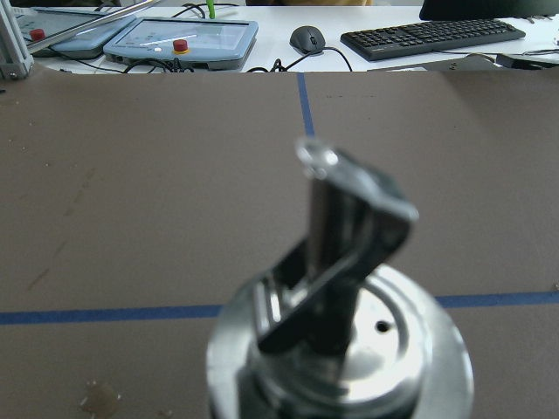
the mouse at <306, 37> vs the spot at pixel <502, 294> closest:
spot at pixel <502, 294>
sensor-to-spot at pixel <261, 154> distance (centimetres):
43.3
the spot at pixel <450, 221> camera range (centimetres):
35.8
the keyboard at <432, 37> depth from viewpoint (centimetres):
94.1
